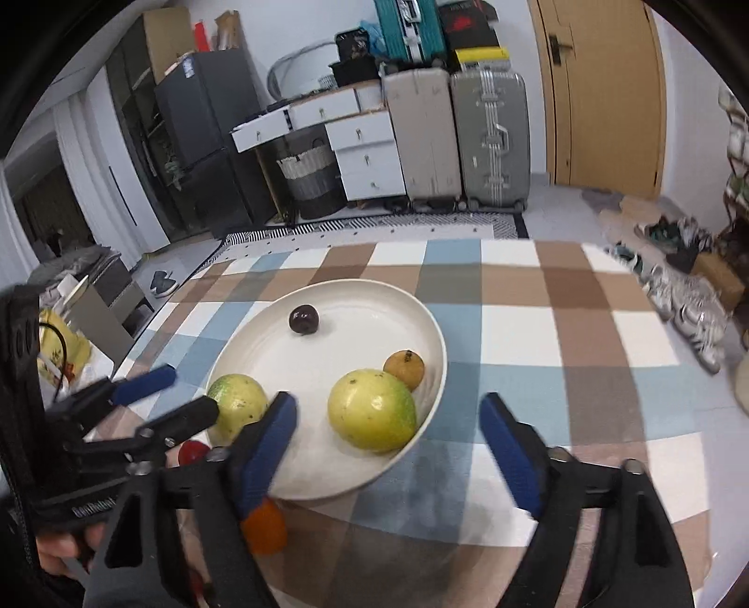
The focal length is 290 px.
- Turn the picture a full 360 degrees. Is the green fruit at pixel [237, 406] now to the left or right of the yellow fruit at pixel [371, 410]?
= left
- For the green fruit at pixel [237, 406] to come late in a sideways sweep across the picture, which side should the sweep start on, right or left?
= right
